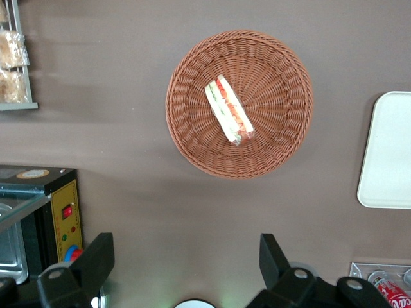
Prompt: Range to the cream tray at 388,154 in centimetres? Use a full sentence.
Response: The cream tray at 388,154 appears at a camera distance of 55.8 centimetres.

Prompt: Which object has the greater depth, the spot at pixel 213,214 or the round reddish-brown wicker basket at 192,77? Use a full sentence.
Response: Of the spot at pixel 213,214 and the round reddish-brown wicker basket at 192,77, the more distant from the viewpoint is the spot at pixel 213,214.

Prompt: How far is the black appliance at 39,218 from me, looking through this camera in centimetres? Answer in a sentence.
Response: The distance between the camera and the black appliance at 39,218 comes out to 50.0 centimetres.

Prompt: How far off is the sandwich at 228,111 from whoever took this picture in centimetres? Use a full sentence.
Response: The distance between the lens and the sandwich at 228,111 is 45.6 centimetres.

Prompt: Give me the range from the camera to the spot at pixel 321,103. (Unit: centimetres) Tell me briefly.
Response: The depth of the spot at pixel 321,103 is 53.7 centimetres.

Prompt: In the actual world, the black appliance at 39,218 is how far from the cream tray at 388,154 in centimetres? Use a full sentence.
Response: The vector from the black appliance at 39,218 to the cream tray at 388,154 has a length of 76.2 centimetres.

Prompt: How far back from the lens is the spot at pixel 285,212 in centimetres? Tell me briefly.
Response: The spot at pixel 285,212 sits 60.5 centimetres from the camera.

